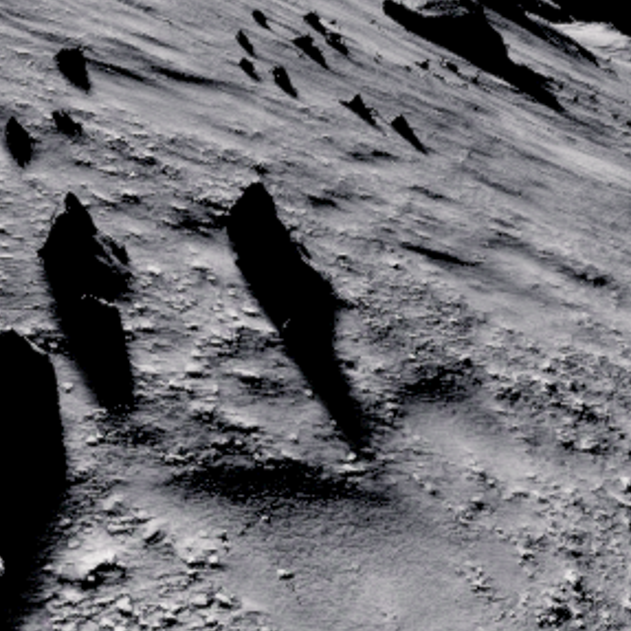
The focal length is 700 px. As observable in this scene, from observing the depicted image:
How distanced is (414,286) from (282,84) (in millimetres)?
5381

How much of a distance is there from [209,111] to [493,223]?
12.2ft

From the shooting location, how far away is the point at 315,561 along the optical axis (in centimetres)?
312

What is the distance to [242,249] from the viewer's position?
5099 mm

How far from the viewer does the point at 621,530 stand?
4.17 meters

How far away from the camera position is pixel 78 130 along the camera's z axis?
595cm

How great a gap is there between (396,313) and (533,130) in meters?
14.3

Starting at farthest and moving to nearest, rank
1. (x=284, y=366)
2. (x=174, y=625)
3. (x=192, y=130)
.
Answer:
(x=192, y=130)
(x=284, y=366)
(x=174, y=625)

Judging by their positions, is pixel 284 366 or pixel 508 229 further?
pixel 508 229

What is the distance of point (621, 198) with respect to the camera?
14.2 meters

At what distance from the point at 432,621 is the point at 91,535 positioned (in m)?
1.46

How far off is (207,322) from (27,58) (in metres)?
4.11

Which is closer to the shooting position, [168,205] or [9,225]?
[9,225]

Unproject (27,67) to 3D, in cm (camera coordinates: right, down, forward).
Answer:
(-261, -231, 669)

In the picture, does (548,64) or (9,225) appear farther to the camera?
(548,64)

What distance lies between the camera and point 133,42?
885cm

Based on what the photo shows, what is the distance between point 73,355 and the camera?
364 centimetres

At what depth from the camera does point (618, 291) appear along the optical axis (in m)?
8.46

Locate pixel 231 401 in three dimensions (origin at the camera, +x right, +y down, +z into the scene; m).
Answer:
(-0.42, 0.44, 3.81)

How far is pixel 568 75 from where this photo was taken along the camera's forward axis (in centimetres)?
4279

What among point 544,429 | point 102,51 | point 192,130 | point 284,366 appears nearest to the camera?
point 284,366

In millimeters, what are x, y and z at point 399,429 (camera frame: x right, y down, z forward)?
(511, 664, 4172)

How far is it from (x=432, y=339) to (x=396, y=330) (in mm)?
311
